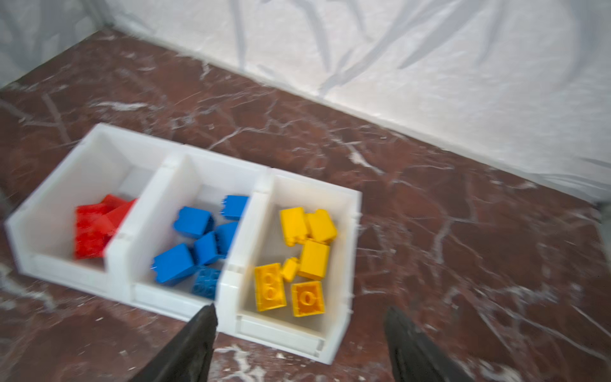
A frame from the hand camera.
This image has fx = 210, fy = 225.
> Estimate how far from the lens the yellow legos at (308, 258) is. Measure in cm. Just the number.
27.5
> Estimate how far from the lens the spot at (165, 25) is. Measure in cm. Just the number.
51.5
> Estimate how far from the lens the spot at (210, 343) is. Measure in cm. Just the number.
8.7
